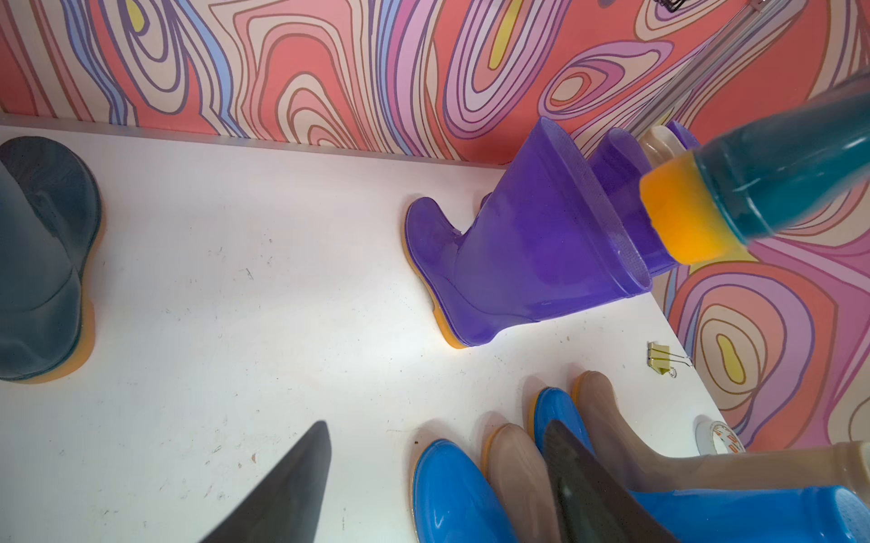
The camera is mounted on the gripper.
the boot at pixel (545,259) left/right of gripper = right
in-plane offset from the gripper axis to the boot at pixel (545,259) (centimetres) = right 10.0 and down 3.2
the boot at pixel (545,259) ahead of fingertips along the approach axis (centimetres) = 19.0
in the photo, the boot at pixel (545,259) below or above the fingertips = above
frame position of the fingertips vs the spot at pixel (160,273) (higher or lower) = lower
